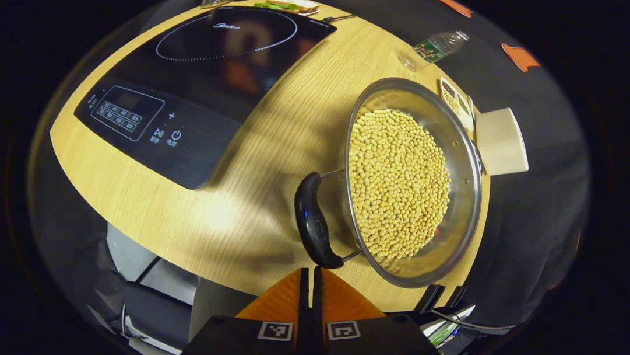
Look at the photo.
### Quick one: the wooden table seen at [191, 212] or the spot at [297, 129], which is farther out from the camera?
spot at [297, 129]

### Can you see whether the spot at [235, 173] or the spot at [440, 150] is farther from the camera?
spot at [440, 150]

### how far away is the spot at [348, 54] from the camera in this shot
Report lengths in meters.
0.252

### So how far away from us is the spot at [383, 68] in this picture, in meters?
0.273

### Distance from camera to the spot at [240, 209]: does it exceed 0.1 m?
yes

### The wooden table seen at [191, 212] from the spot at [240, 209], distance, in meters?
0.053

### If you stretched a string from the spot at [213, 213] straight to the spot at [383, 68], how long would it be, in meters?
0.374

### What's the distance to the spot at [213, 213] from the camera position, in meters?
0.159

